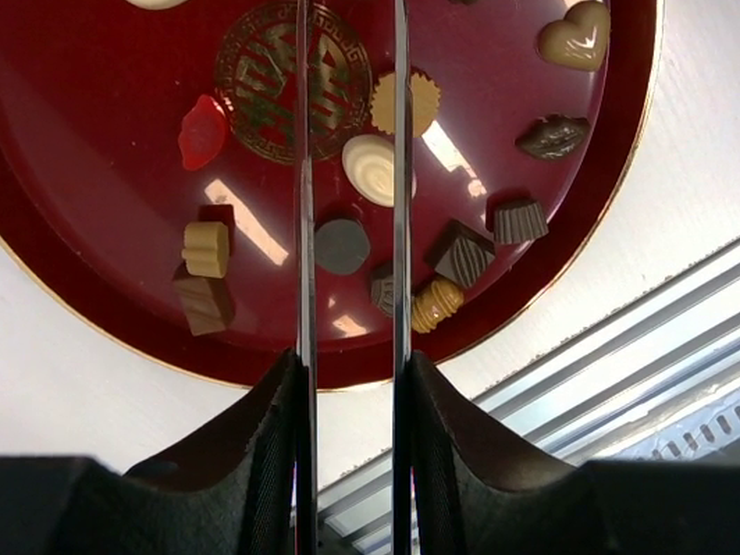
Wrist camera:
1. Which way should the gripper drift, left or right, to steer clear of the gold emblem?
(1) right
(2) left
(1) right
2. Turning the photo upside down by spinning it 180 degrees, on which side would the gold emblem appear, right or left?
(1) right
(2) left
(1) right
